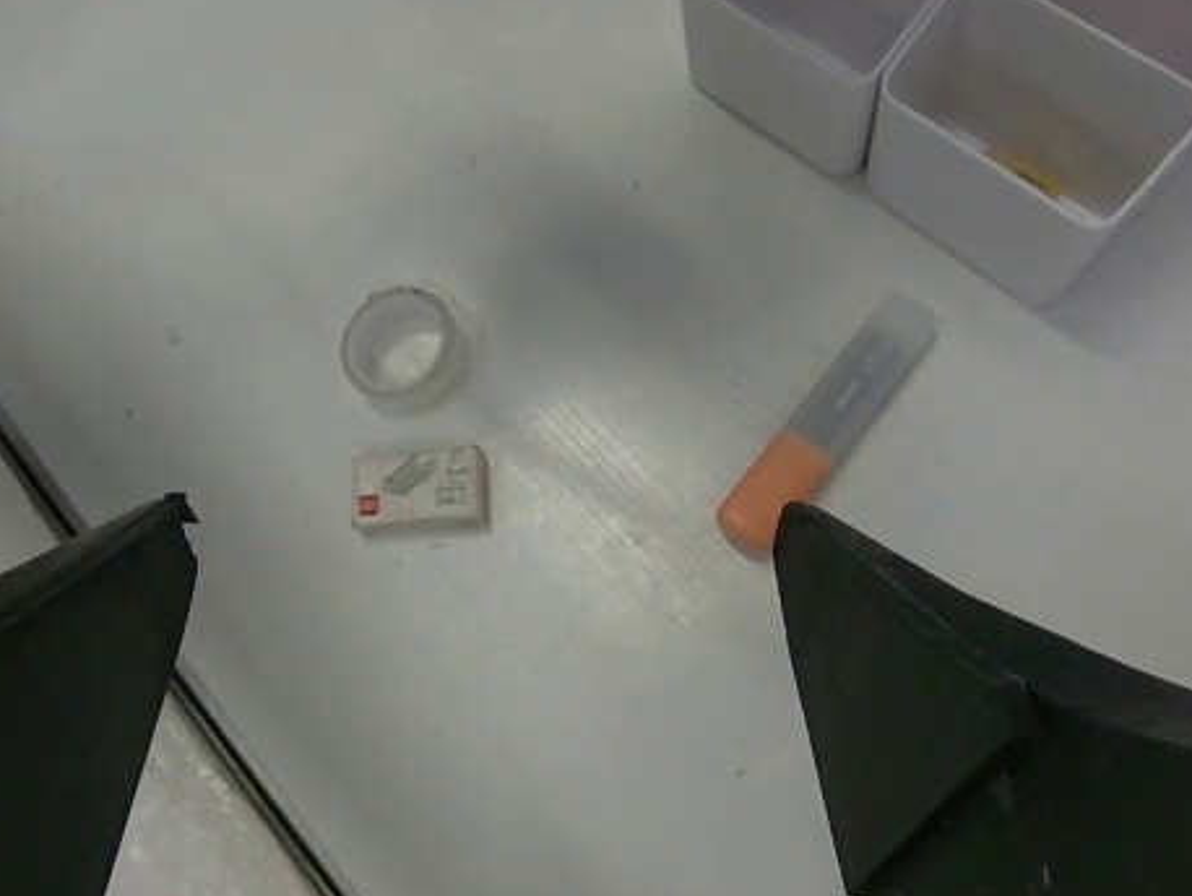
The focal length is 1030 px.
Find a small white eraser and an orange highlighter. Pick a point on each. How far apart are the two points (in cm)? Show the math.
Small white eraser: pixel (420, 488), depth ≈ 41.0 cm
Orange highlighter: pixel (852, 392), depth ≈ 39.9 cm
Difference across the image ≈ 17.4 cm
Depth difference = 41.0 - 39.9 = 1.1 cm
Straight-line distance = √(difference across the image² + depth difference²) = √(17.4² + 1.1²) = 17.4 cm
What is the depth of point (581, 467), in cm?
41.6
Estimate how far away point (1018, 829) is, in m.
0.076
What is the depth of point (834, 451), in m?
0.392
